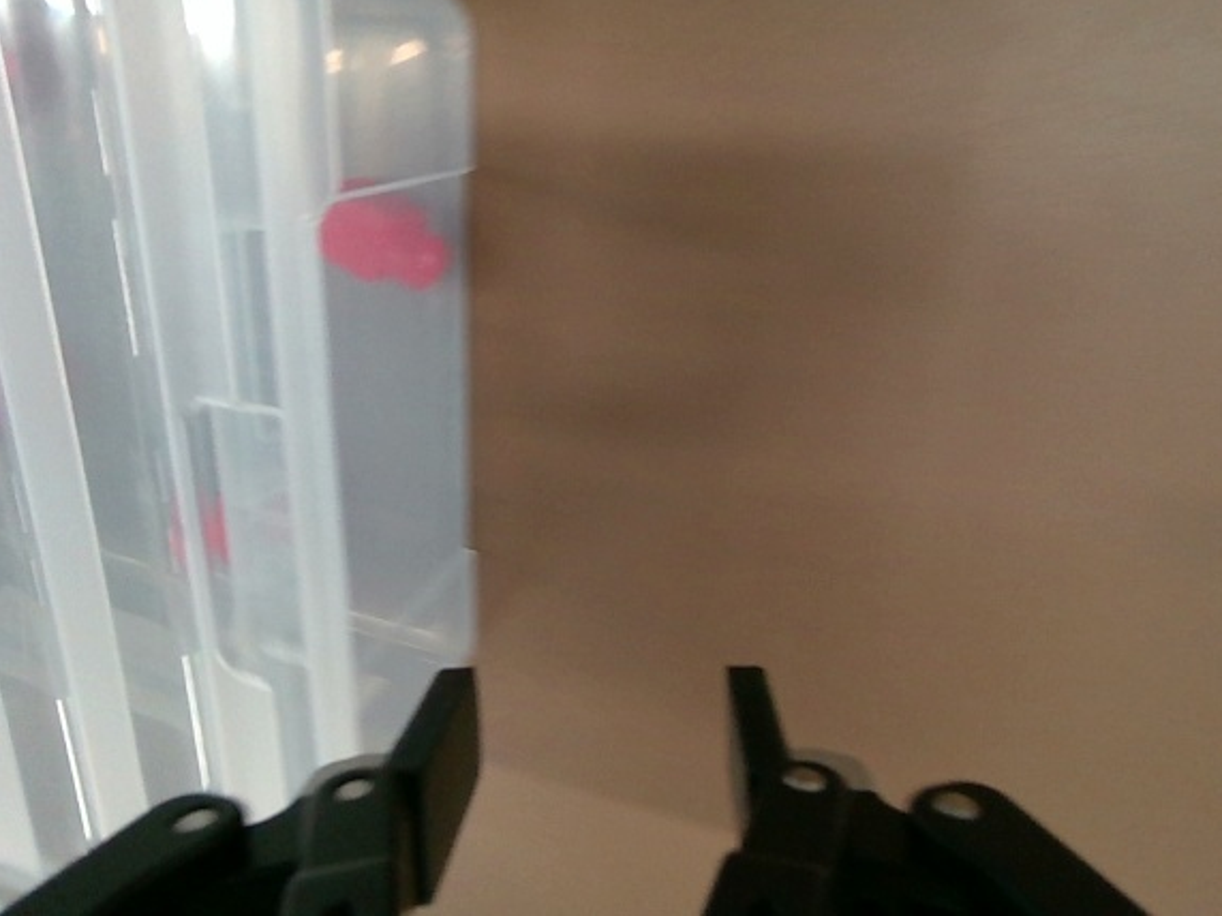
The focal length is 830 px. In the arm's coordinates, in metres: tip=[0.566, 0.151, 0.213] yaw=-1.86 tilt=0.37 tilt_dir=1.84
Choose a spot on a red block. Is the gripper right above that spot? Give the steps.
Red block: at (382, 242)
Spot straight below the gripper: (774, 402)
Error right in the image: about -0.150 m
Error up in the image: about 0.069 m
Image right, in the arm's axes = (cos(yaw), sin(yaw)) = (cos(-1.86), sin(-1.86)) = (-0.285, -0.958)
Image up, in the arm's axes = (-sin(yaw), cos(yaw)) = (0.958, -0.285)
Move = error right * image right + error up * image up = -0.150 * (-0.285, -0.958) + 0.069 * (0.958, -0.285) = (0.109, 0.124) m
New position = tip + move = (0.566, 0.151) + (0.109, 0.124) = (0.675, 0.275) m
Length of the move = sqrt(0.109^2 + 0.124^2) = 0.165 m
Lined up (within 0.02 m)? 0.165 >= 0.02, so no
